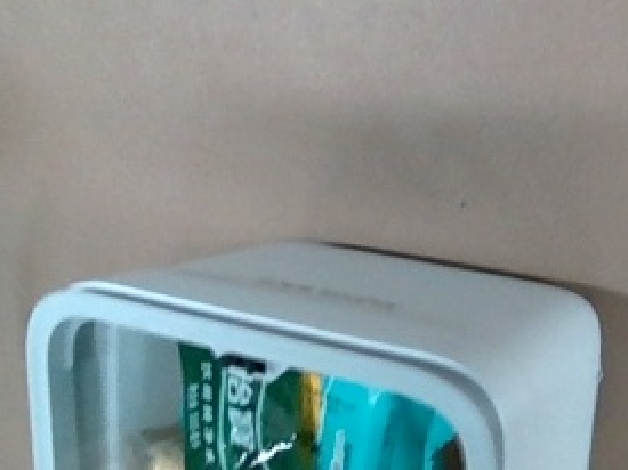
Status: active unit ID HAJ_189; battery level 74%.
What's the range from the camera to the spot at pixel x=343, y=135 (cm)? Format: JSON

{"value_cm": 35.4}

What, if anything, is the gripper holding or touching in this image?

No gripper is visible

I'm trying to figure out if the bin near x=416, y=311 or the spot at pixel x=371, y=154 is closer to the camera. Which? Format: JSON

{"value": "bin near x=416, y=311"}

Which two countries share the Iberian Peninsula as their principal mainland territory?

Spain and Portugal have their principal mainland territory on the Iberian Peninsula.

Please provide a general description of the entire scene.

A pale, rounded container with an open front appears in the lower part of the image against a plain beige surface. Inside it are shiny packages, including a dark green one with light lettering and a turquoise one. The image is somewhat blurry, and the upper portion is largely empty.

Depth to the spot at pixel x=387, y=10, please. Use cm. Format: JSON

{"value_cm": 33.7}

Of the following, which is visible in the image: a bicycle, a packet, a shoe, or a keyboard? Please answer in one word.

Packet

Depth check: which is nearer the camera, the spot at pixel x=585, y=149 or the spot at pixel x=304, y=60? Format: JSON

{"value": "spot at pixel x=585, y=149"}

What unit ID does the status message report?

HAJ_189

